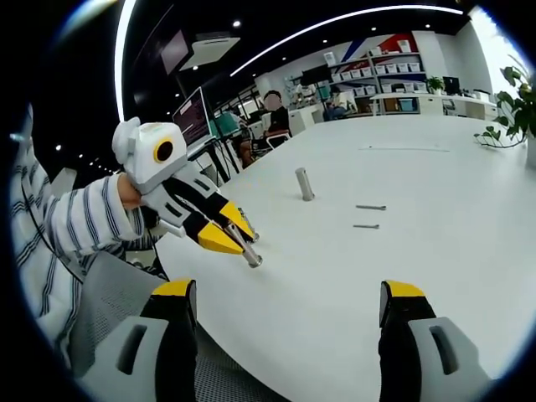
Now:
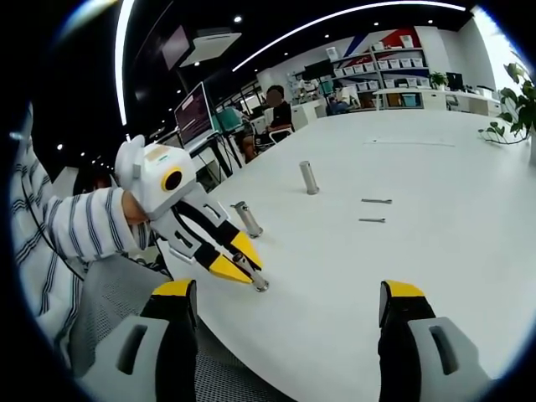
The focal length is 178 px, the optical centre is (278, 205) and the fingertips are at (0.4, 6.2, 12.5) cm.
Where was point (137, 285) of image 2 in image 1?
[135, 288]
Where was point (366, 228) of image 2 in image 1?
[361, 234]
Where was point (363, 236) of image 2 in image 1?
[358, 242]
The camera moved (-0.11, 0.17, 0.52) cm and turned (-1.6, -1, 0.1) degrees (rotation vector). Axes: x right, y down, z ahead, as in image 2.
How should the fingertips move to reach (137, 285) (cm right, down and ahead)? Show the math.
In image 1: (135, 288)
Lens distortion: too large to triangulate
Depth ≈ 20.3 cm
Right of the camera ≈ -23.6 cm
Down from the camera ≈ 13.4 cm
Offset = (right, down, depth) - fingertips = (-23.6, 13.4, 20.3) - (0.4, 6.2, 12.5) = (-24.0, 7.2, 7.8) cm
Between the fingers? no
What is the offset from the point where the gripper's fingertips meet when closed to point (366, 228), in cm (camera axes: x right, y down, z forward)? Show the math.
In image 1: (361, 234)
Lens distortion: small
With the camera's turn undone = (361, 234) rotated by (1.6, 1, -0.1) degrees = (365, 229)
Shift in x = 365 - 366 = -1 px, too small to triangulate
Depth ≈ 22.2 cm
Right of the camera ≈ 12.1 cm
Down from the camera ≈ 3.2 cm
Offset = (right, down, depth) - fingertips = (12.1, 3.2, 22.2) - (0.4, 6.2, 12.5) = (11.7, -3.0, 9.7) cm
Between the fingers? no
